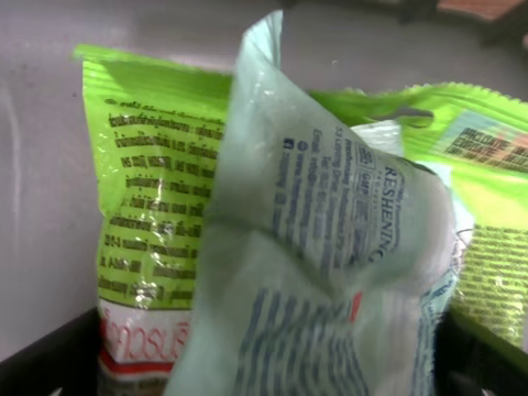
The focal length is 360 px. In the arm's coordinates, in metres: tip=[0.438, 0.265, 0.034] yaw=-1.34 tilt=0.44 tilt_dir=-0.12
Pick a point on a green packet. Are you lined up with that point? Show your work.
Green packet: at (508, 144)
Where the gripper would land: (268, 325)
Error right in the image ≈ 0.063 m
Error up in the image ≈ 0.049 m
Image right, in the arm's axes = (cos(yaw), sin(yaw)) = (cos(-1.34), sin(-1.34)) = (0.229, -0.973)
Image up, in the arm's axes = (-sin(yaw), cos(yaw)) = (0.973, 0.229)
Move = error right * image right + error up * image up = 0.063 * (0.229, -0.973) + 0.049 * (0.973, 0.229) = (0.062, -0.050) m
Goal = tip + move = (0.438, 0.265) + (0.062, -0.050) = (0.500, 0.215) m
Distance to move = sqrt(0.062^2 + (-0.050)^2) = 0.080 m
Lined up (within 0.02 m)? 0.080 >= 0.02, so no
